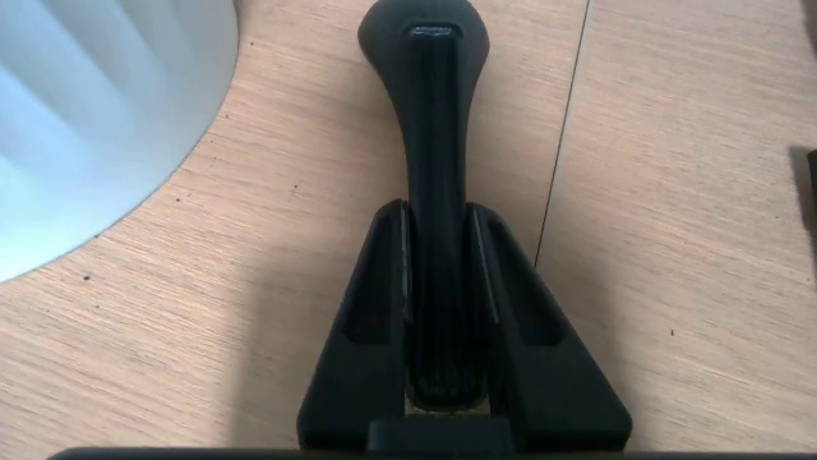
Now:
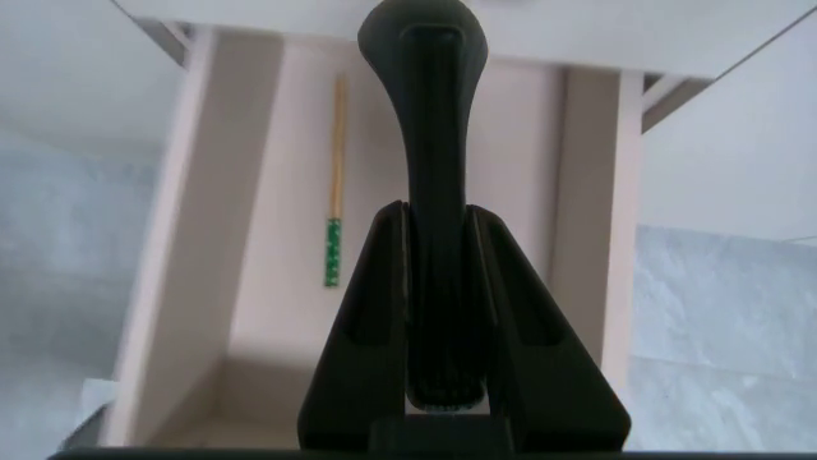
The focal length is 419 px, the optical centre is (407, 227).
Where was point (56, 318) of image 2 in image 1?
out of view
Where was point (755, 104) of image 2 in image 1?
out of view
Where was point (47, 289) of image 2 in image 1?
out of view
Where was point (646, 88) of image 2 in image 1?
out of view
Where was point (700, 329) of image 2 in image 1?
out of view
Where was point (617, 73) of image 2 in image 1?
out of view
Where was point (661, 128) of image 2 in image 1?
out of view
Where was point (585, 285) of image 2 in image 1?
out of view
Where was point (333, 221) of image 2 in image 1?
out of view
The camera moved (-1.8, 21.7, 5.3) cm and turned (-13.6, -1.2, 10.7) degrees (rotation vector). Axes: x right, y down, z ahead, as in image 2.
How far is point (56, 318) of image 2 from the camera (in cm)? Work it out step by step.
In image 1: out of view, so can't triangulate
Estimated depth ≈ 83.0 cm
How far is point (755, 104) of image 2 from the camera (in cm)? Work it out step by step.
In image 1: out of view, so can't triangulate
Estimated depth ≈ 31.6 cm
